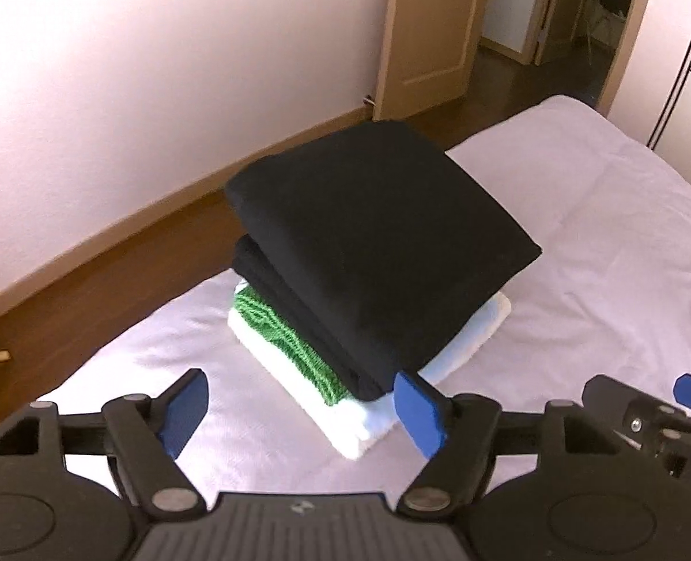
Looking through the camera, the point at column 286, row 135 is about 1658 mm away.
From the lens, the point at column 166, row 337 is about 478 mm away.
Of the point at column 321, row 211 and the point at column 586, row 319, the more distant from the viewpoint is the point at column 586, row 319.
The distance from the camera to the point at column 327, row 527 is 55 mm.
